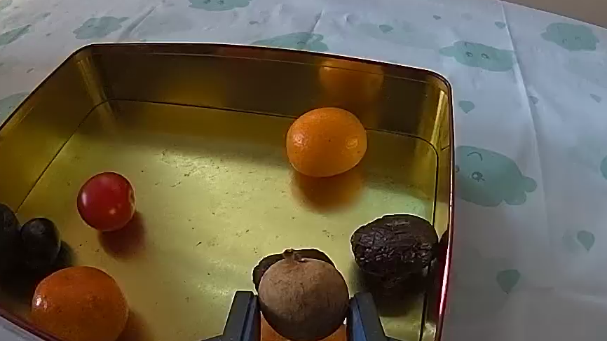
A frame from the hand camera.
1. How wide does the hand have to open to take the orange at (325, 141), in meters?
Something like 0.040 meters.
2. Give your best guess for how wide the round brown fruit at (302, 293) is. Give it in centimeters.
Somewhere near 2.4 centimeters.
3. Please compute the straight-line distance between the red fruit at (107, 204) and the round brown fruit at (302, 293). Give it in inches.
roughly 5.2 inches
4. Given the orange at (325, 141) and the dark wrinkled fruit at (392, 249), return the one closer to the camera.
The dark wrinkled fruit is closer.
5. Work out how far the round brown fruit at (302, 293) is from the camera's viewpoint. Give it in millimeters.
Somewhere near 109 millimeters.
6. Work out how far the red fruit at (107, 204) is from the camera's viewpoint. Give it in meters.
Roughly 0.197 meters from the viewpoint.
